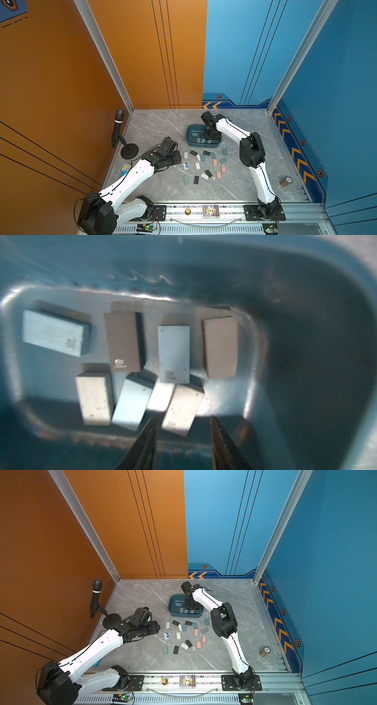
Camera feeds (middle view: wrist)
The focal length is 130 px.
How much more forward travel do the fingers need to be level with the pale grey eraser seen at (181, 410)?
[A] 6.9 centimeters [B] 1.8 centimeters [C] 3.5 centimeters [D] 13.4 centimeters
[B]
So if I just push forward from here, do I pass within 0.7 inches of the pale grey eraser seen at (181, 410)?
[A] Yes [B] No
[A]
